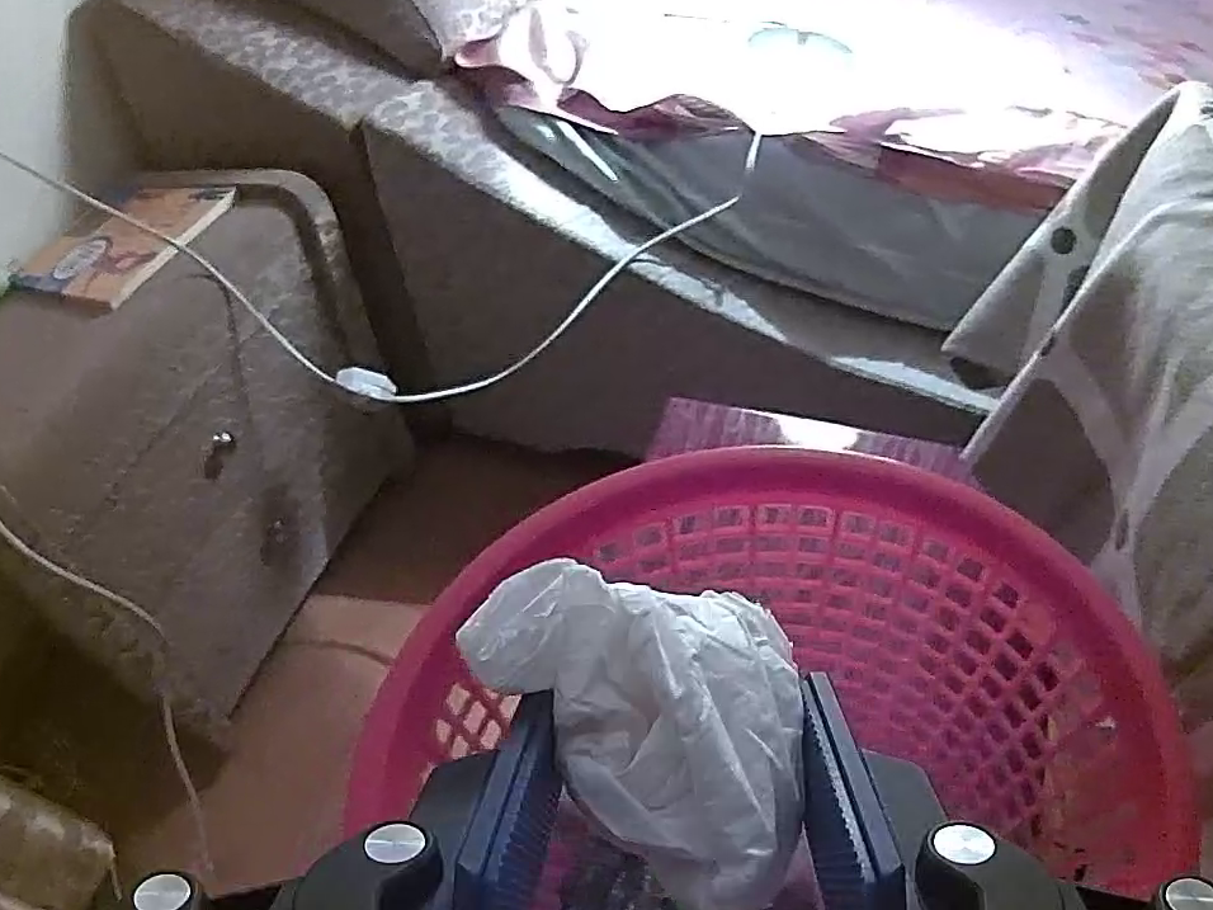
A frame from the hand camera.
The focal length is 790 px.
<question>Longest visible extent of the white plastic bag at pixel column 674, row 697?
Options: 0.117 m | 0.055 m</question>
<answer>0.055 m</answer>
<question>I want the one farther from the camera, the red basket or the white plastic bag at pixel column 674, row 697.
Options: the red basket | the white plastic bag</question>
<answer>the red basket</answer>
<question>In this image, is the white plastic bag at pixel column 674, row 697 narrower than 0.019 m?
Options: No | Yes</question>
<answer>No</answer>
